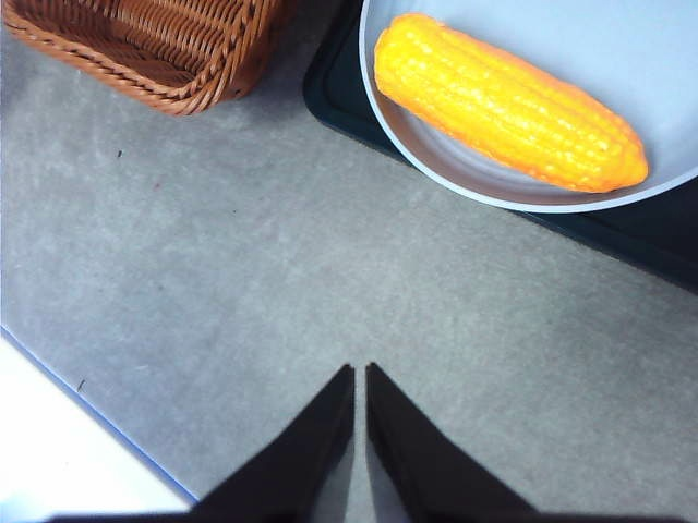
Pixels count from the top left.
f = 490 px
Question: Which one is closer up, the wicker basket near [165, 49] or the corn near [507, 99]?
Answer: corn

